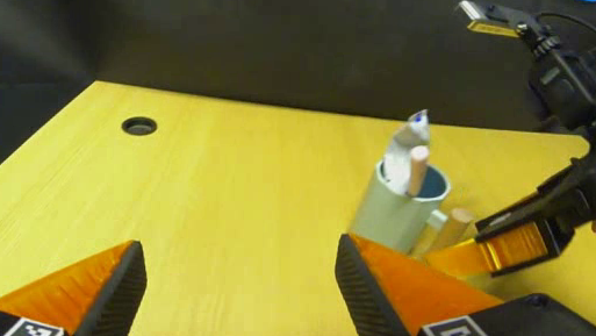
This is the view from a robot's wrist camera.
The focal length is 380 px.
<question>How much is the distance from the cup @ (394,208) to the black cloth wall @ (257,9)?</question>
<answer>Around 39.1 cm.</answer>
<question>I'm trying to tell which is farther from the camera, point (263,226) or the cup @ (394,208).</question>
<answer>Point (263,226).</answer>
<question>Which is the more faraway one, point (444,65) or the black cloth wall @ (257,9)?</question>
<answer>Point (444,65).</answer>
